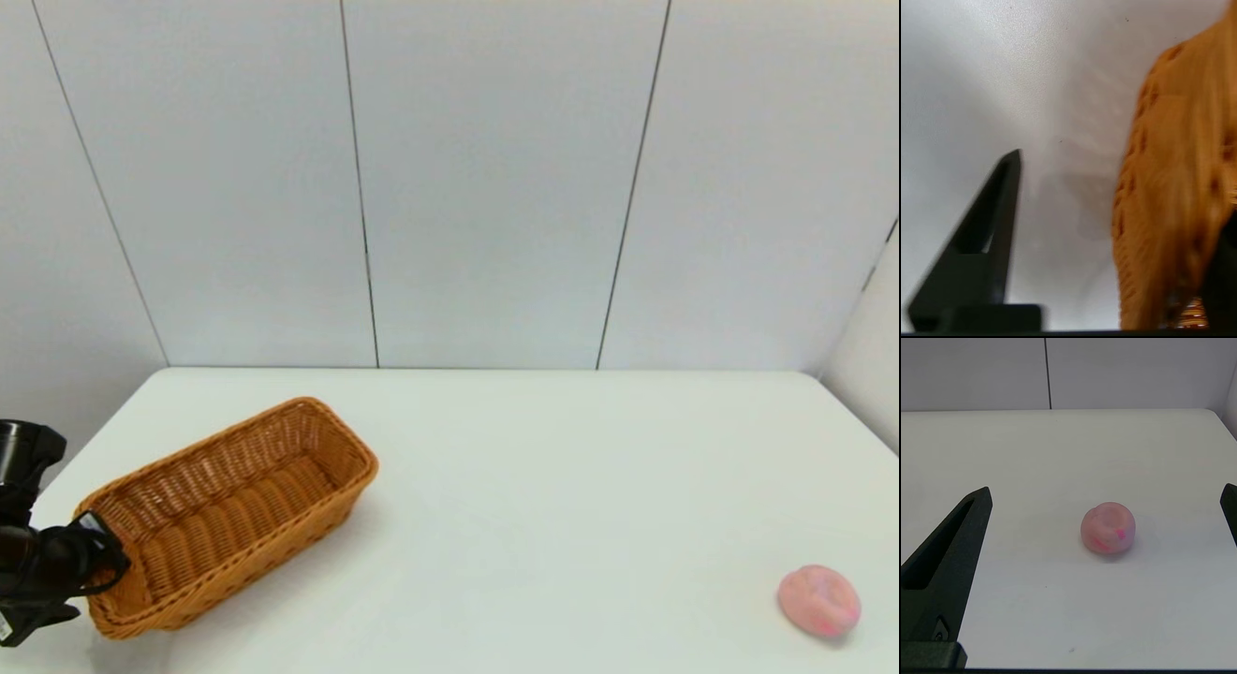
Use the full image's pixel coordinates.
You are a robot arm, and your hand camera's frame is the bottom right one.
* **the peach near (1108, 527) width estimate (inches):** 2.5
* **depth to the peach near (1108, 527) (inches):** 13.3
